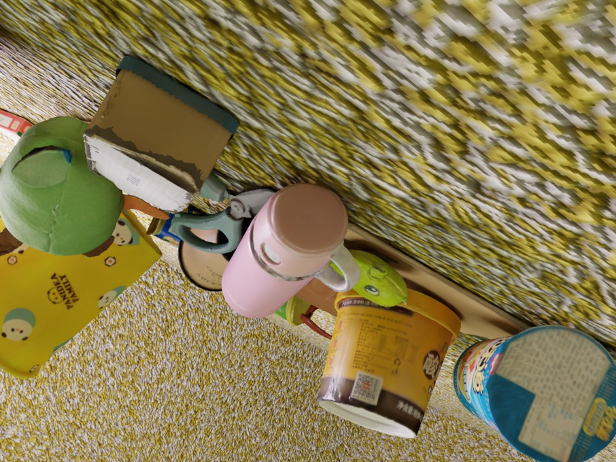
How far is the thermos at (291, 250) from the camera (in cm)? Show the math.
Edge pixels: (222, 274), (345, 235)
Physical size across the line of sight ≈ 10.6 cm
Apparent size = √((345 - 222)² + (274 - 235)²) = 129 px
Focal length ≈ 620 px
Distance from the camera = focal length × physical size / apparent size = 620 × 10.6 / 129 = 50.9 cm
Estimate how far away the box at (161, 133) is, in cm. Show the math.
Edge pixels: (99, 107), (211, 171)
Physical size across the line of sight ≈ 9.4 cm
Apparent size = √((211 - 99)² + (171 - 107)²) = 129 px
Distance from the camera = focal length × physical size / apparent size = 620 × 9.4 / 129 = 45.2 cm
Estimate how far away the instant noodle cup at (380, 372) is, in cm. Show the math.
Edge pixels: (412, 289), (361, 425)
Physical size across the line of sight ≈ 13.7 cm
Apparent size = √((412 - 361)² + (425 - 289)²) = 145 px
Distance from the camera = focal length × physical size / apparent size = 620 × 13.7 / 145 = 58.6 cm
